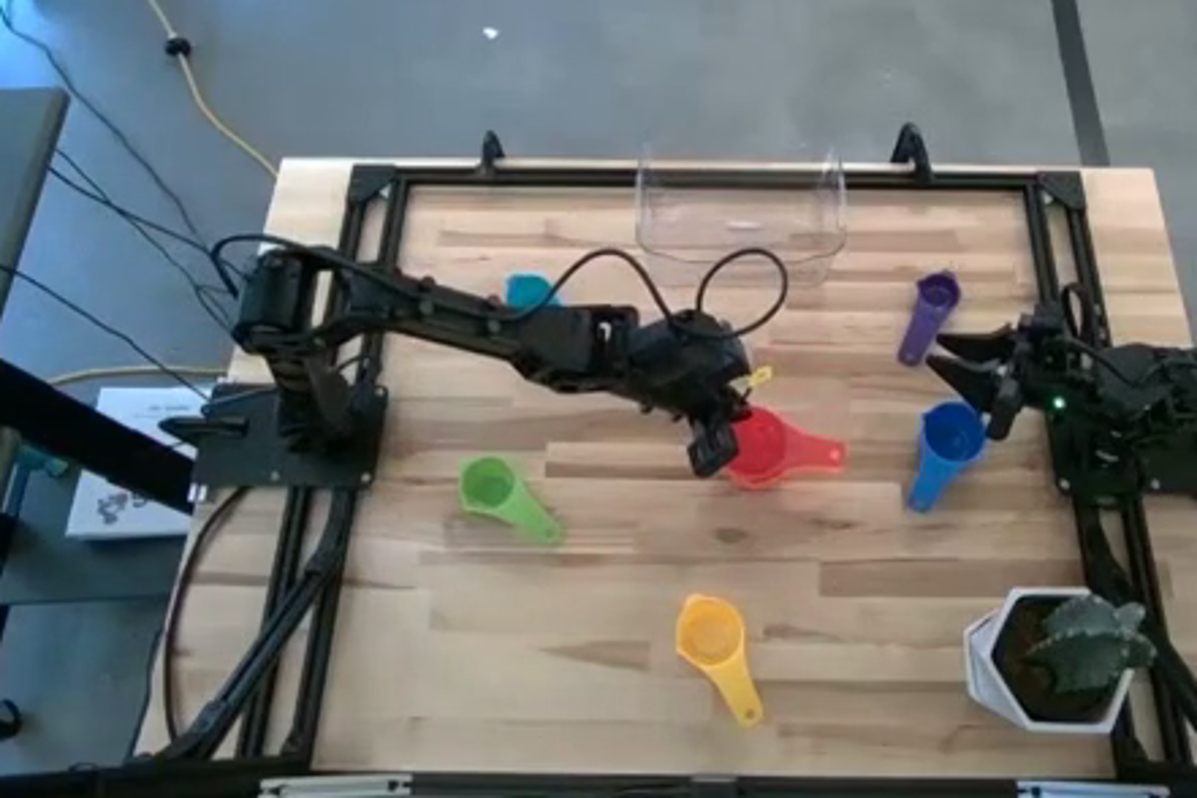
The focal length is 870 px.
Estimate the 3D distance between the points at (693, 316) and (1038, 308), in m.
0.35
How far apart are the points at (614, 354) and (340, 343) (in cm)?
23.9
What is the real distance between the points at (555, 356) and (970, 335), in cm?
44.8
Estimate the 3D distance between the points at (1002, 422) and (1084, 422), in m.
0.10
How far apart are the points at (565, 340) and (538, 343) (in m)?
0.03
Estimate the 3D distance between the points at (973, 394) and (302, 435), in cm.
69.9
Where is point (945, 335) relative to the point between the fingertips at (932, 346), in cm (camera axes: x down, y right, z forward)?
-1.1, 1.8, 1.2
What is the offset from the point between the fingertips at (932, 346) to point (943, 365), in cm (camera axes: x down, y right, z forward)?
1.9, 0.3, -3.0
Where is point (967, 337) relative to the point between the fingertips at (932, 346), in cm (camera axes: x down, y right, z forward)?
-0.9, 3.9, 0.5
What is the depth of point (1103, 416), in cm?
84.4
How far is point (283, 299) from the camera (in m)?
0.69
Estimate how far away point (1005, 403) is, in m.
0.81
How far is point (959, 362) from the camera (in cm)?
88.2
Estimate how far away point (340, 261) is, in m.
0.70
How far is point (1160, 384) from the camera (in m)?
0.77
